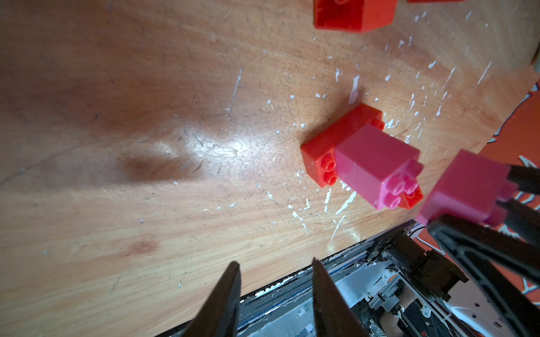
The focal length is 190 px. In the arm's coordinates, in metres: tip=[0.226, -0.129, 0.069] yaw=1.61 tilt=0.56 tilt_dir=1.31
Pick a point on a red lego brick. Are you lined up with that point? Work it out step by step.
Red lego brick: at (346, 15)
Where the gripper would land: (233, 199)
Gap right in the image ≈ 0.056 m
Gap up in the image ≈ 0.097 m
Image right, in the arm's axes = (cos(yaw), sin(yaw)) = (cos(1.61), sin(1.61)) = (-0.039, 0.999)
Image up, in the arm's axes = (-sin(yaw), cos(yaw)) = (-0.999, -0.039)
Move = gap right · image right + gap up · image up = 0.056 · (-0.039, 0.999) + 0.097 · (-0.999, -0.039) = (-0.099, 0.052) m
New position = tip + move = (0.226, -0.129) + (-0.099, 0.052) = (0.127, -0.077) m
Length of the move = √((-0.099)² + 0.052²) = 0.112 m
Lined up (within 0.02 m)? 0.112 ≥ 0.02, so no
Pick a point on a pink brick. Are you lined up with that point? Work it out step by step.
Pink brick: at (377, 165)
Where the gripper would land: (233, 199)
Gap right in the image ≈ 0.077 m
Gap up in the image ≈ 0.028 m
Image right, in the arm's axes = (cos(yaw), sin(yaw)) = (cos(1.61), sin(1.61)) = (-0.039, 0.999)
Image up, in the arm's axes = (-sin(yaw), cos(yaw)) = (-0.999, -0.039)
Move = gap right · image right + gap up · image up = 0.077 · (-0.039, 0.999) + 0.028 · (-0.999, -0.039) = (-0.031, 0.076) m
New position = tip + move = (0.226, -0.129) + (-0.031, 0.076) = (0.195, -0.053) m
Length of the move = √((-0.031)² + 0.076²) = 0.082 m
Lined up (within 0.02 m)? 0.082 ≥ 0.02, so no
